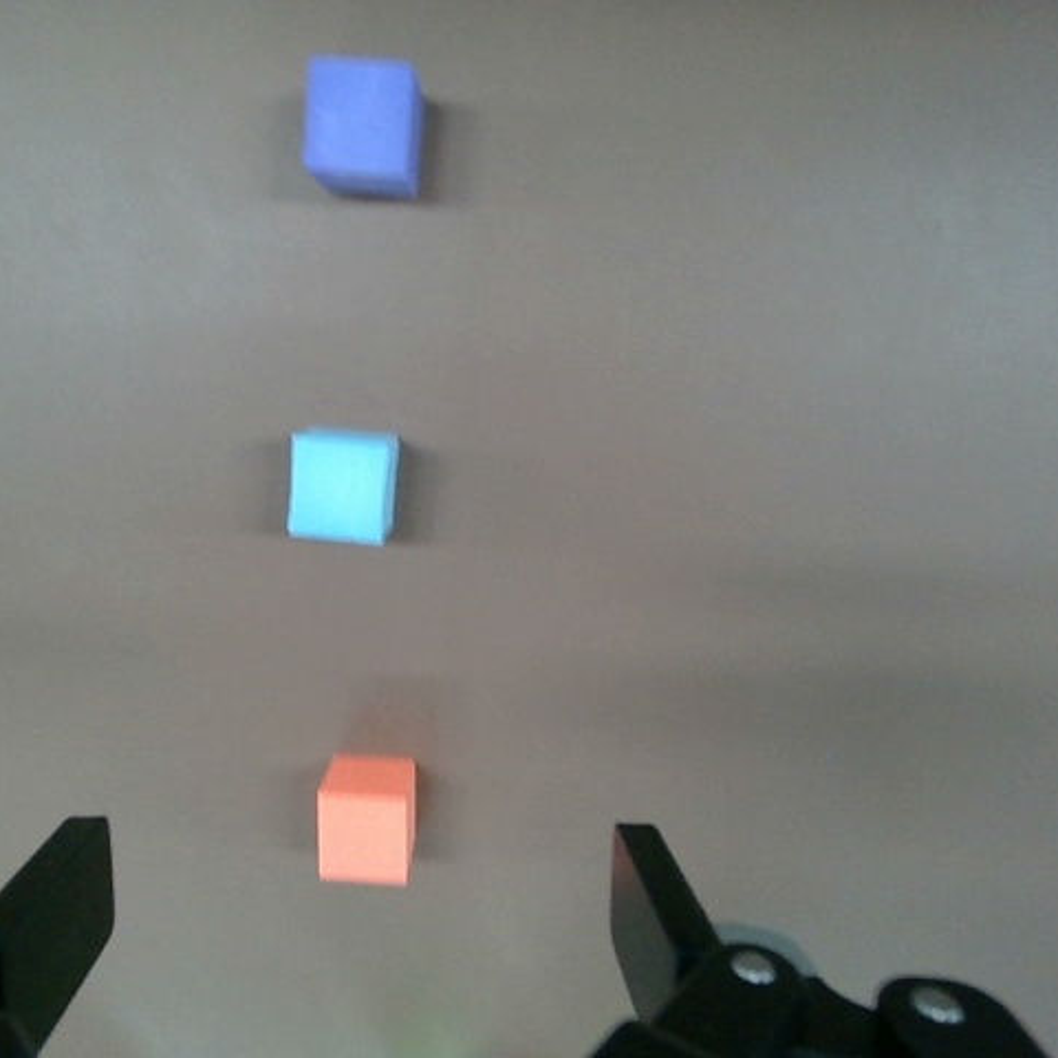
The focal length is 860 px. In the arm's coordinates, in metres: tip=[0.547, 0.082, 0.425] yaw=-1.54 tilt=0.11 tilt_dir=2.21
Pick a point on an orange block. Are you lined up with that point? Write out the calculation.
Orange block: at (369, 792)
Spot straight below the gripper: (460, 508)
Offset right in the image ≈ -0.062 m
Offset up in the image ≈ -0.191 m
Image right, in the arm's axes = (cos(yaw), sin(yaw)) = (cos(-1.54), sin(-1.54)) = (0.031, -1.000)
Image up, in the arm's axes = (-sin(yaw), cos(yaw)) = (1.000, 0.031)
Move = offset right · image right + offset up · image up = -0.062 · (0.031, -1.000) + (-0.191) · (1.000, 0.031) = (-0.193, 0.056) m
Target = tip + move = (0.547, 0.082) + (-0.193, 0.056) = (0.354, 0.138) m
Distance to move = √((-0.193)² + 0.056²) = 0.201 m
Lined up (within 0.02 m)? 0.201 ≥ 0.02, so no
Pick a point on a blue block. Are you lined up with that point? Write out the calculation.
Blue block: at (364, 111)
Spot straight below the gripper: (460, 508)
Offset right in the image ≈ -0.049 m
Offset up in the image ≈ 0.238 m
Image right, in the arm's axes = (cos(yaw), sin(yaw)) = (cos(-1.54), sin(-1.54)) = (0.031, -1.000)
Image up, in the arm's axes = (-sin(yaw), cos(yaw)) = (1.000, 0.031)
Move = offset right · image right + offset up · image up = -0.049 · (0.031, -1.000) + 0.238 · (1.000, 0.031) = (0.236, 0.056) m
Target = tip + move = (0.547, 0.082) + (0.236, 0.056) = (0.783, 0.138) m
Distance to move = √(0.236² + 0.056²) = 0.243 m
Lined up (within 0.02 m)? 0.243 ≥ 0.02, so no
